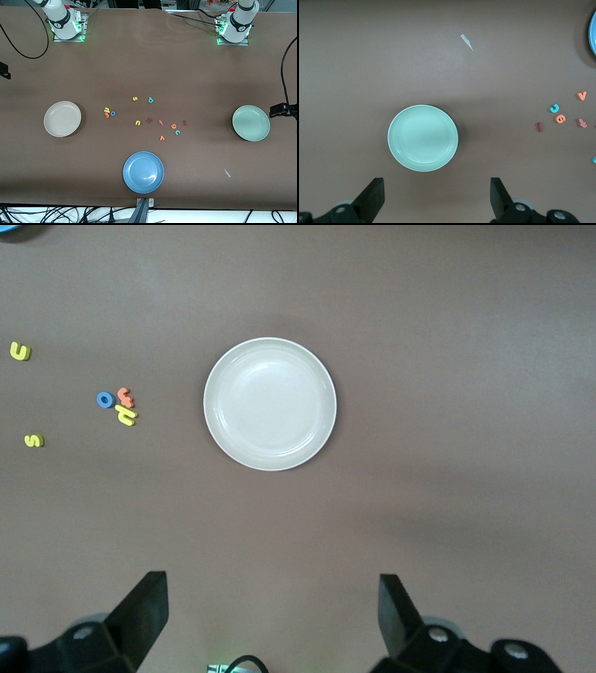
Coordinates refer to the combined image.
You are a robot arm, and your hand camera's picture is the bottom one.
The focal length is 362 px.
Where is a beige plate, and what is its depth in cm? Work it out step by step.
Location: (270, 404)
Edge pixels: (261, 339), (279, 471)
Apparent span = sqrt((279 - 261)**2 + (471 - 339)**2) = 133 px
Real span ~ 20.0 cm
Depth = focal length * real span / apparent span = 362 * 20.0 / 133 = 54.4 cm
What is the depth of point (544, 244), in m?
0.495
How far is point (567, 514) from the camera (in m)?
0.576
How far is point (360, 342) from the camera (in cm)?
53.5
